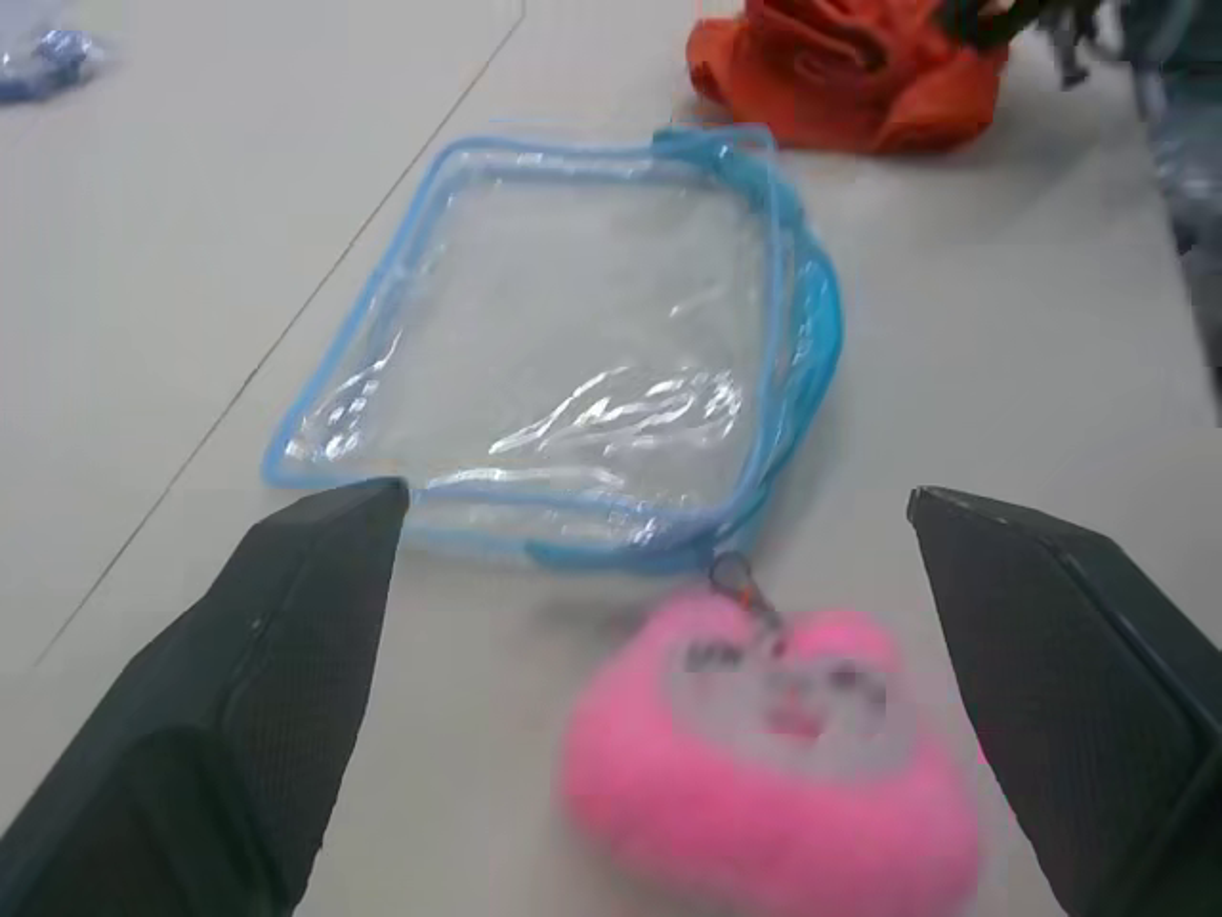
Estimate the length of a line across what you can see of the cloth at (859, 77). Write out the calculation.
Real size ≈ 17.0 cm
Endpoints: (692, 77), (999, 77)
Apparent size = 999 - 692 = 307 px
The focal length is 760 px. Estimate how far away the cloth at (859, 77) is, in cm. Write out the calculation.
Distance from the camera = focal length * real size / apparent size = 760 * 17.0 / 307 = 42.1 cm
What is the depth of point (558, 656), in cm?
23.1
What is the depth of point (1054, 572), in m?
0.071
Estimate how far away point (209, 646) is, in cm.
6.1
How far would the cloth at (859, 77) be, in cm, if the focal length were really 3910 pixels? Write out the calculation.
Distance from the camera = focal length * real size / apparent size = 3910 * 17.0 / 307 = 216.5 cm
